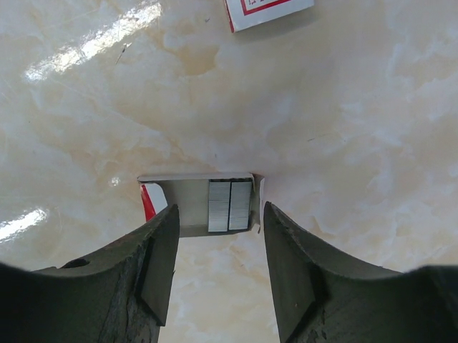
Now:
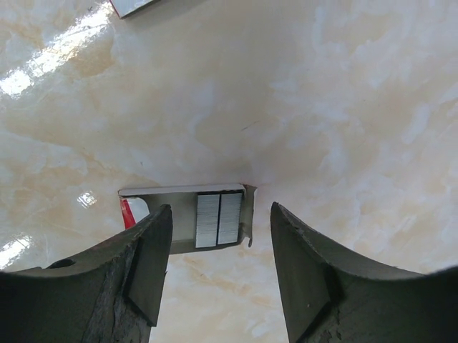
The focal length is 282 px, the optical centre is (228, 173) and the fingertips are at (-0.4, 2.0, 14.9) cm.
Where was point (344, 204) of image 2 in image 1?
[383, 223]
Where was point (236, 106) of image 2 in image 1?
[307, 119]
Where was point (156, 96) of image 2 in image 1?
[242, 100]
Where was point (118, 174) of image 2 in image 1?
[194, 162]
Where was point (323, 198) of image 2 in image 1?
[365, 214]
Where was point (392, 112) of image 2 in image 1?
[444, 145]
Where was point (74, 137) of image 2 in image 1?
[166, 124]
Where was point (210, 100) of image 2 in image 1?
[287, 111]
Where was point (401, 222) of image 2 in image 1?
[432, 250]
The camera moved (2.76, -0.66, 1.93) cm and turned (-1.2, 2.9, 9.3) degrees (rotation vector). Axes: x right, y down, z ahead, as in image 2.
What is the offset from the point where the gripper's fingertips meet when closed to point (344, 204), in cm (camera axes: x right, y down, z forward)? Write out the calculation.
Match in image 1: (383, 223)
Lens distortion: small
With the camera's turn undone = (383, 223) rotated by (1.2, -2.9, -9.3) degrees = (370, 192)
Disparity in x = 370 − 344 = 26 px
Pixels from centre = 370 − 228 = 142 px
Depth = (focal length × move right − pixels from centre × move ahead) / disparity = (282 × 2.76 − 142 × 1.93) / 26 = (778.32 − 274.06) / 26 = 504.26 / 26 = 19.4 cm
Right of the camera = (x − centre x) × depth / focal length = (344 − 228) × 19.4 / 282 = 8.0 cm
Down from the camera = (y − centre y) × depth / focal length = (204 − 173) × 19.4 / 282 = 2.1 cm
Offset = (right, down, depth) − fingertips = (8.0, 2.1, 19.4) − (-0.4, 2.0, 14.9) = (8.4, 0.1, 4.5) cm
Between the fingers? no
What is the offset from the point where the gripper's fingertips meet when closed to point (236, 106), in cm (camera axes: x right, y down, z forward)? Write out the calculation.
Match in image 1: (307, 119)
Lens distortion: small
With the camera's turn undone = (307, 119) rotated by (1.2, -2.9, -9.3) degrees = (282, 103)
Disparity in x = 282 − 236 = 46 px
Pixels from centre = 282 − 228 = 54 px
Depth = (focal length × move right − pixels from centre × move ahead) / disparity = (282 × 2.76 − 54 × 1.93) / 46 = (778.32 − 104.22) / 46 = 674.1 / 46 = 14.7 cm
Right of the camera = (x − centre x) × depth / focal length = (236 − 228) × 14.7 / 282 = 0.4 cm
Down from the camera = (y − centre y) × depth / focal length = (106 − 173) × 14.7 / 282 = -3.5 cm
Offset = (right, down, depth) − fingertips = (0.4, -3.5, 14.7) − (-0.4, 2.0, 14.9) = (0.8, -5.5, -0.2) cm
Between the fingers? no
